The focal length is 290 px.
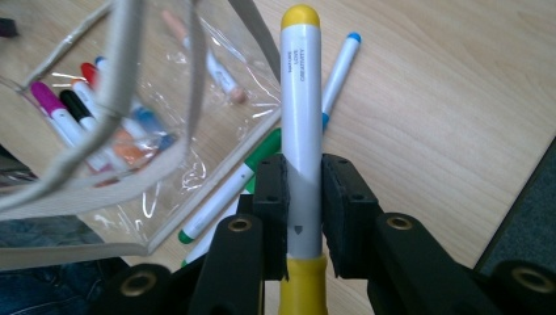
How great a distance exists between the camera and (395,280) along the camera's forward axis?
6.0cm

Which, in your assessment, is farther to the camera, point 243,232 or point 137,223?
point 137,223

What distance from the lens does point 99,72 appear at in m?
0.296

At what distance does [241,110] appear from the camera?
0.282 metres

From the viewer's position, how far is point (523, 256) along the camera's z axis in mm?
780

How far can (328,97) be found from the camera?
26.1cm

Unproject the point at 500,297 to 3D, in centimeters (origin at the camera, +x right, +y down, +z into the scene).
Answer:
(4.5, 2.9, 5.8)

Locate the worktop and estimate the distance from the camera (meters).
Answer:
(446, 118), 0.257 meters

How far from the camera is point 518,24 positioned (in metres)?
0.268

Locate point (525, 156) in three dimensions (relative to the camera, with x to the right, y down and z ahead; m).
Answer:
(0.213, 0.000, 0.243)

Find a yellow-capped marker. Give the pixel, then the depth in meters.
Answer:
[300, 131], 0.114 meters

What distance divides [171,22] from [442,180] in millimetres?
319

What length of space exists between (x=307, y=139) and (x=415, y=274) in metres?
0.067

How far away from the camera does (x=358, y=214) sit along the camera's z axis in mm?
77

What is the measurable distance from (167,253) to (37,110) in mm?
220

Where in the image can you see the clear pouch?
(125, 99)

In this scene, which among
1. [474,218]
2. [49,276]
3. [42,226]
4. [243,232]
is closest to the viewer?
[243,232]

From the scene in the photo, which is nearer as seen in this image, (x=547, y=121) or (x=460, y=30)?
(x=547, y=121)

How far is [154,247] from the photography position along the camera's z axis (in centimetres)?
26.1

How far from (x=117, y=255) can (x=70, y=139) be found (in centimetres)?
14.1
